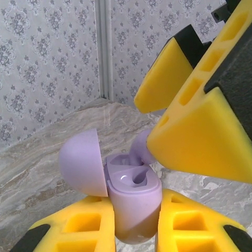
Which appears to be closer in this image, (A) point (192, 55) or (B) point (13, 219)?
(A) point (192, 55)

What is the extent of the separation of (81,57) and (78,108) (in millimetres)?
188

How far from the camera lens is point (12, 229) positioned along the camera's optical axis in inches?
14.69

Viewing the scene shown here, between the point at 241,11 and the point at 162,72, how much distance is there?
4.23 inches

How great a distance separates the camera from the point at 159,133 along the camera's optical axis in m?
0.073

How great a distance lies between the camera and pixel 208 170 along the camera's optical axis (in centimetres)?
6.9

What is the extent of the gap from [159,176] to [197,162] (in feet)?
1.410

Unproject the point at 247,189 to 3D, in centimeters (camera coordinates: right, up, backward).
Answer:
(27.3, -14.2, -44.8)

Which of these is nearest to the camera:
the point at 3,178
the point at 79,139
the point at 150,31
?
the point at 79,139

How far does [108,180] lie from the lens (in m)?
0.079

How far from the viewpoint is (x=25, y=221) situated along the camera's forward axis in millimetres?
387

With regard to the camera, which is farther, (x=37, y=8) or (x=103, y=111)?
(x=103, y=111)

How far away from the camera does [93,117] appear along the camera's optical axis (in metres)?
0.710

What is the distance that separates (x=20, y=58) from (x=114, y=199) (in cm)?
58.7

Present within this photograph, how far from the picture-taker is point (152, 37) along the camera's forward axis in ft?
2.252

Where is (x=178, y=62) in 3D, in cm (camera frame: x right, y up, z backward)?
(4.3, 5.2, -16.8)

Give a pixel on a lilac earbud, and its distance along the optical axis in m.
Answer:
(143, 146), 0.085 m

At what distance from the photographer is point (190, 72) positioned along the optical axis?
0.171 meters
